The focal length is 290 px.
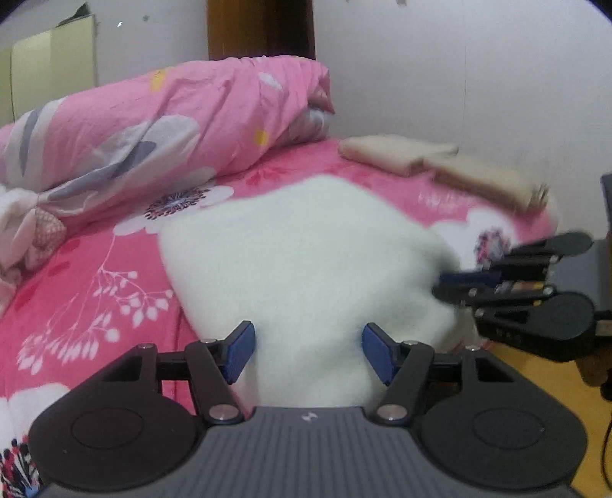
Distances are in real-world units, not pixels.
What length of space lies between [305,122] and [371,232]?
730 millimetres

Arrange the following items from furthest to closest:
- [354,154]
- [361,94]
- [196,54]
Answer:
1. [196,54]
2. [361,94]
3. [354,154]

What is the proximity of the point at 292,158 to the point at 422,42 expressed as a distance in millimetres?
1217

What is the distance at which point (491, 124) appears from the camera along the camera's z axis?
3.488ft

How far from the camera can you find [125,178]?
1.437ft

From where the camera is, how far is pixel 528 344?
0.421 feet

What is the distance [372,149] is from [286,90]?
37.0 centimetres

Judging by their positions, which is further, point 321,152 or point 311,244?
point 321,152

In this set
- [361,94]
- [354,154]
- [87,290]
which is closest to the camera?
[87,290]

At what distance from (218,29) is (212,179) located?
83.12 inches

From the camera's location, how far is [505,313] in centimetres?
15.4

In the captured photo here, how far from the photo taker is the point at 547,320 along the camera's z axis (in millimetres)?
121

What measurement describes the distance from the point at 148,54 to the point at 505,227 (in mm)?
2751

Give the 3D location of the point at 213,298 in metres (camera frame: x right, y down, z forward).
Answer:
(-0.068, 0.024, 0.196)

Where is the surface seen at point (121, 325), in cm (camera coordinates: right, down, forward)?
(-18.1, 6.0, 22.9)

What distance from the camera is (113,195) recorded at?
0.440m

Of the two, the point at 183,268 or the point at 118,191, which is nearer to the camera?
the point at 183,268

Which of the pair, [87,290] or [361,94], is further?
[361,94]

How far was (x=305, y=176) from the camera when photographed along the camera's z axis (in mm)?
594

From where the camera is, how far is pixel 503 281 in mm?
196

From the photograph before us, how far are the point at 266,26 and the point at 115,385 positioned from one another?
120.76 inches

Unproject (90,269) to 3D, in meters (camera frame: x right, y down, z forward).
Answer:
(-0.314, 0.009, 0.325)

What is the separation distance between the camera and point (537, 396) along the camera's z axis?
5.3 centimetres
